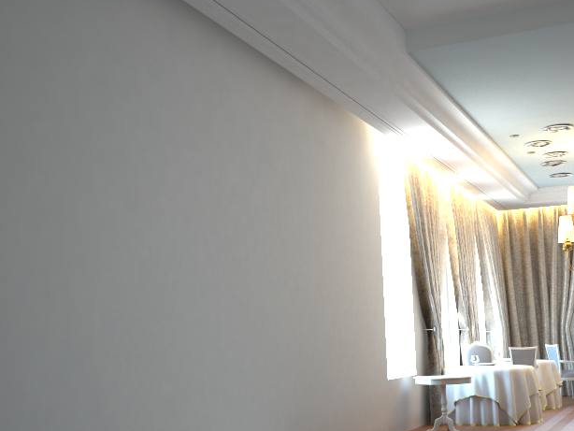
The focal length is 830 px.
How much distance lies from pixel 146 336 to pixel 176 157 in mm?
1511

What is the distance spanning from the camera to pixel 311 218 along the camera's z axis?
9.25m

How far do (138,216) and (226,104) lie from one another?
1862 mm

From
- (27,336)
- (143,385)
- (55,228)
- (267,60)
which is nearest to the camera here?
(27,336)

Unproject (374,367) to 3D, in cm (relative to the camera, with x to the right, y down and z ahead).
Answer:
(113, 198, 1071)

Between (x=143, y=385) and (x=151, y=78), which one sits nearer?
(x=143, y=385)

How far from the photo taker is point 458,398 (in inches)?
486

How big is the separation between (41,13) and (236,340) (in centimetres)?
336

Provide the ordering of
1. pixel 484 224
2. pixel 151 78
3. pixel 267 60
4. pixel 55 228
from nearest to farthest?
1. pixel 55 228
2. pixel 151 78
3. pixel 267 60
4. pixel 484 224

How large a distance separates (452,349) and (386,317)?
291 cm

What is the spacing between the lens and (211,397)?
273 inches

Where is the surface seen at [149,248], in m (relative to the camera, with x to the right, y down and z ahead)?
(-1.05, 0.25, 6.30)

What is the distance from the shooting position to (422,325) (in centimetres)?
1291

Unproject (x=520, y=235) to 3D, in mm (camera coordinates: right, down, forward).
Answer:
(5187, 438, 18452)

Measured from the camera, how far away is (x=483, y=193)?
635 inches

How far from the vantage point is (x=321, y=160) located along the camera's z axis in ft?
31.7

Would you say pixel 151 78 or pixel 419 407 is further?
pixel 419 407

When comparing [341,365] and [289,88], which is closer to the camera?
[289,88]

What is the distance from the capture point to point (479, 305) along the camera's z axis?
1732cm

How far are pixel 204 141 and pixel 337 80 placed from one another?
2228mm

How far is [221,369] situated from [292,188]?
2443 mm

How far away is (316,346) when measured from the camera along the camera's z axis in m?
9.05

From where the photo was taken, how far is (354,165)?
1073 cm
